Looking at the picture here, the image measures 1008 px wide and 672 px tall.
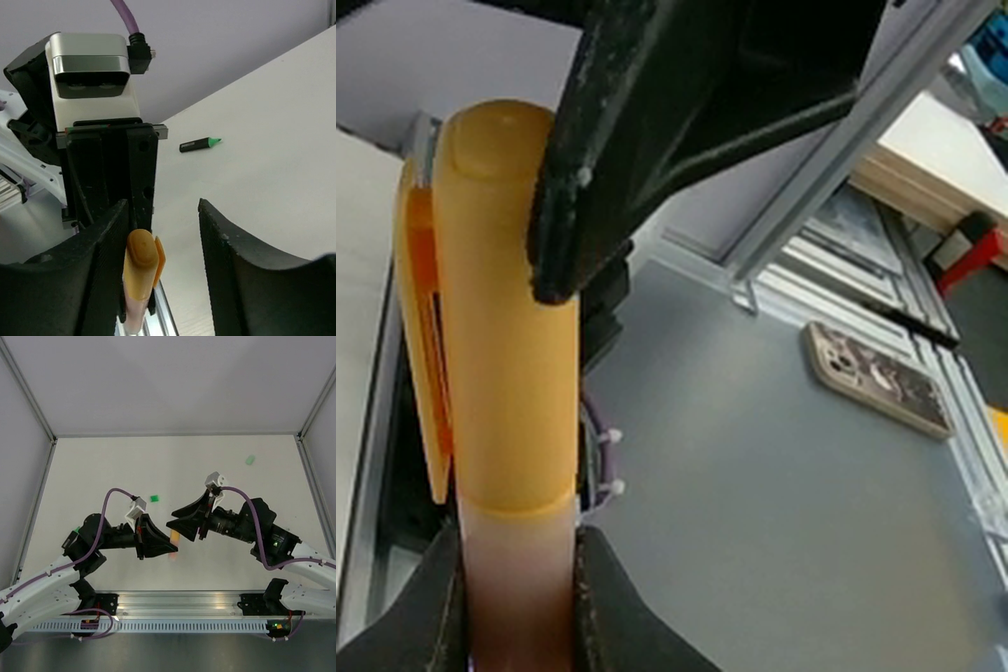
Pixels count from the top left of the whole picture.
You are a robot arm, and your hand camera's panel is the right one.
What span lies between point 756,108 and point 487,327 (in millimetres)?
51

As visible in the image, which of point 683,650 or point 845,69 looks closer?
point 683,650

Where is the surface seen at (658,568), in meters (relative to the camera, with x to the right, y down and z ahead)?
(-0.009, 0.134, 0.570)

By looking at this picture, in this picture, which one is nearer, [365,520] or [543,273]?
[543,273]

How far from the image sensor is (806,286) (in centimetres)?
94.5

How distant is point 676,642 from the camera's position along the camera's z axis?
0.326ft

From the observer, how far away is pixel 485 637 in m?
0.13

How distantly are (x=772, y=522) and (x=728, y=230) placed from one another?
293mm

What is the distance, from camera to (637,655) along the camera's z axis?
0.10 meters

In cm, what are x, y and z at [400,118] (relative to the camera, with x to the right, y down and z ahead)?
(-21.0, -16.8, 76.8)

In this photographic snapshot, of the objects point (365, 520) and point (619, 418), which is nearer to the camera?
point (365, 520)

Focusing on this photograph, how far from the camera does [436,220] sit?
95 mm

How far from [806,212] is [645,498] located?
1.079 feet

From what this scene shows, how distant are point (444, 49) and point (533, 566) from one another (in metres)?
0.68

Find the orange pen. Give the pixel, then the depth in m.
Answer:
[509, 296], 0.096 m

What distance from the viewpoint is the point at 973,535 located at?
0.81 meters

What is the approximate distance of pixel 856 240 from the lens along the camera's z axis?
1094 mm

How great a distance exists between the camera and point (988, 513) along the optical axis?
0.85 metres
